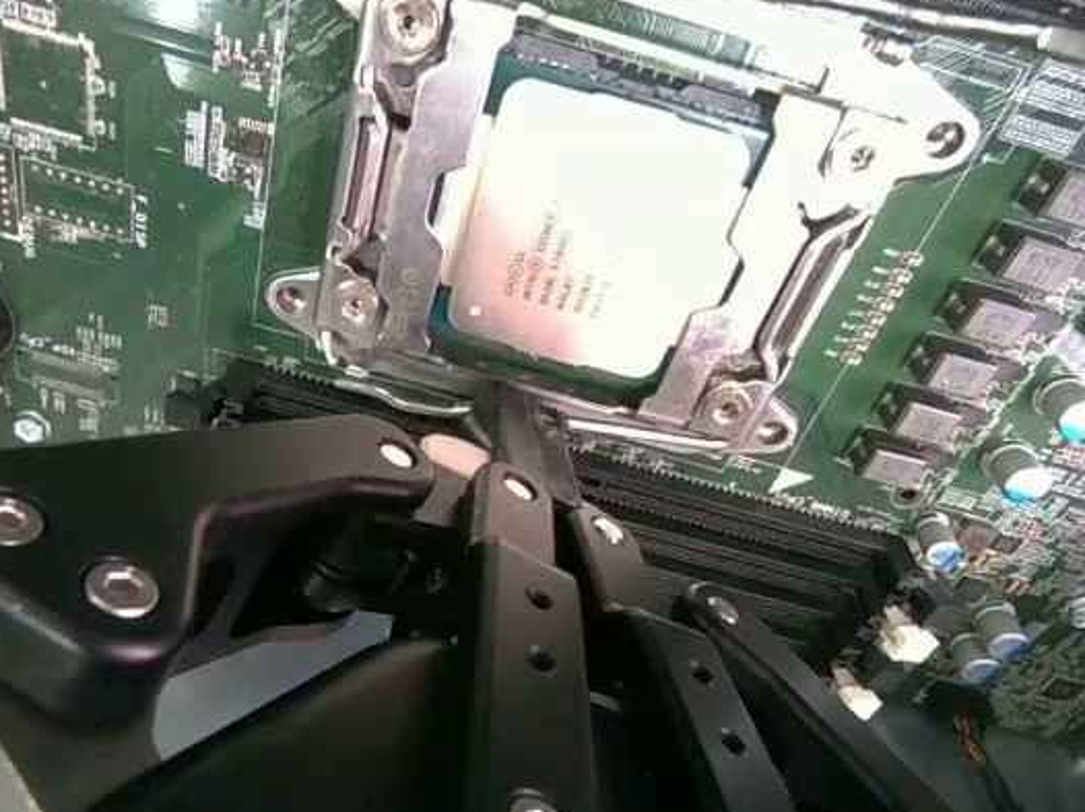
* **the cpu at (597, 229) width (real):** 0.044 m
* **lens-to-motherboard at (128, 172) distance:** 0.142 m
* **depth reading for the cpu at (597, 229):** 0.131 m
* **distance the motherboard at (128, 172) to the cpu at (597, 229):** 0.082 m
